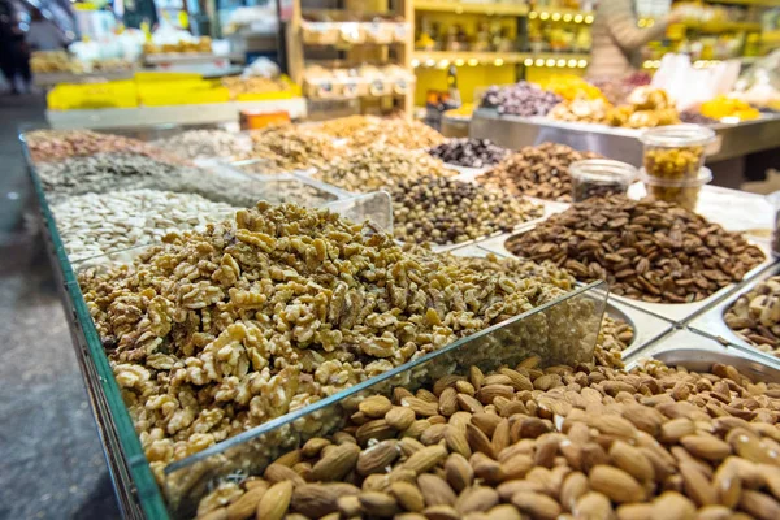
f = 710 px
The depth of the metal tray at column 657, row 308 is 76.9 cm.
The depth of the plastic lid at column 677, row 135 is 105.8 cm.
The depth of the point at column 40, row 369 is 117.7 cm.
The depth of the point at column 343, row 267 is 61.1 cm.
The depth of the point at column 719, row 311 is 76.7 cm.
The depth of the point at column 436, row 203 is 102.5 cm.
